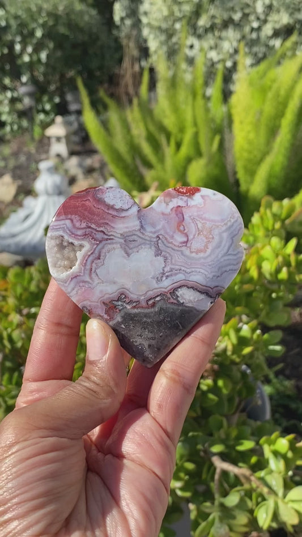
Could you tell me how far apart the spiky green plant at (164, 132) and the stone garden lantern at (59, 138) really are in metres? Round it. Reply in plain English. approx 1.5 m
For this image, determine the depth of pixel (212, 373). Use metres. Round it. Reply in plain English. Maybe 1.5 m.
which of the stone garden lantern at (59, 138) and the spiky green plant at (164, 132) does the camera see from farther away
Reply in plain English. The stone garden lantern.
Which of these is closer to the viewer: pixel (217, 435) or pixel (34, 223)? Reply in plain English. Pixel (217, 435) sits closer.
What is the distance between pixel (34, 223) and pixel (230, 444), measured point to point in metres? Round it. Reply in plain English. About 1.6 m, straight-line.
